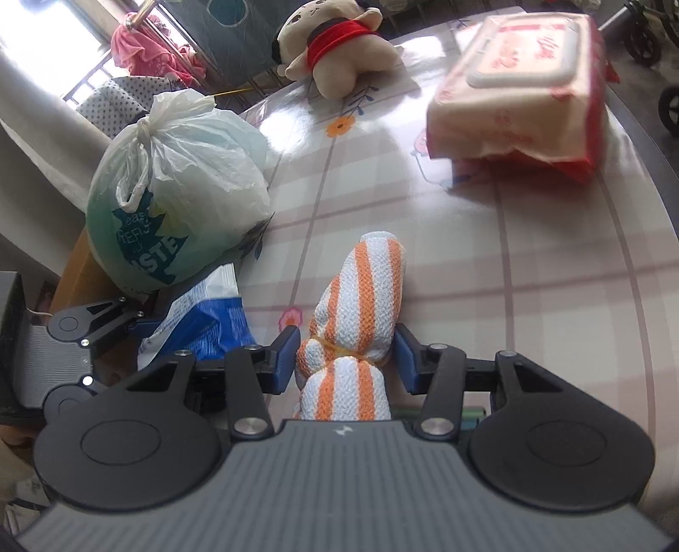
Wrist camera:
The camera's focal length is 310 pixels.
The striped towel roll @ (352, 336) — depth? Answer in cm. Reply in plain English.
From where the picture was taken, the striped towel roll @ (352, 336) is about 11.5 centimetres away.
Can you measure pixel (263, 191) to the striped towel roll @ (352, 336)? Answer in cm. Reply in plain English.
In the real scene, pixel (263, 191) and the striped towel roll @ (352, 336) are separated by 19.9 centimetres, point to point.
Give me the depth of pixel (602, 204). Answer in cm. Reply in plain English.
From the lens, pixel (602, 204) is about 14.1 centimetres away.
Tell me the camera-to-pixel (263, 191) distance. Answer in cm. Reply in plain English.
From the viewpoint of this photo, pixel (263, 191) is 27.4 centimetres away.
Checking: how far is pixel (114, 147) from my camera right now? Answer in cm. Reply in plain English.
Seen from the camera, pixel (114, 147) lies at a depth of 21.7 centimetres.
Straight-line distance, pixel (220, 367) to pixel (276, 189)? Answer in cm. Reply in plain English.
distance from pixel (220, 367) to pixel (276, 189) is roughly 25.5 centimetres
